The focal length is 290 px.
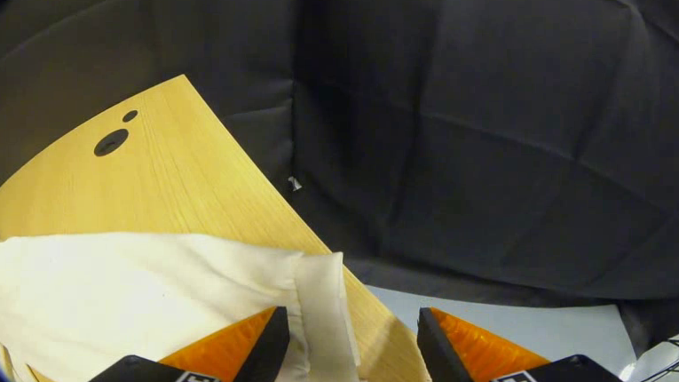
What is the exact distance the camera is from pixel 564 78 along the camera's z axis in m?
0.307

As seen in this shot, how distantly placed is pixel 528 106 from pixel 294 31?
0.477 m

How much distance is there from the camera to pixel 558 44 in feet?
0.910

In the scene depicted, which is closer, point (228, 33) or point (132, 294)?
point (132, 294)

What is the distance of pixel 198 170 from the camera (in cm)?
24.5

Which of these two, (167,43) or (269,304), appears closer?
(269,304)

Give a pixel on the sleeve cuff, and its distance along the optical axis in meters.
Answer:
[325,335], 0.140 meters

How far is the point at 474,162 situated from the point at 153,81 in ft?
2.017

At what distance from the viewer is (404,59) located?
1.362ft

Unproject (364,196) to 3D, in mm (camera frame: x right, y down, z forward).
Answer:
(57, 15, 645)

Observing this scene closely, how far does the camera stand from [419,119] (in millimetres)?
472

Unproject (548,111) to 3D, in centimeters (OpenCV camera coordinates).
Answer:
(33.8, -15.1, 35.4)

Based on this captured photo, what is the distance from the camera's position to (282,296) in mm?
161

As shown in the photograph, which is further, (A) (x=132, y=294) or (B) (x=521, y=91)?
(B) (x=521, y=91)

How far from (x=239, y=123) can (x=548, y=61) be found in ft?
2.056

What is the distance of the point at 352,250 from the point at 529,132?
21.95 inches

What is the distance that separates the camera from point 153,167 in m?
0.246

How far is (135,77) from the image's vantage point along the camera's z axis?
14.55 inches
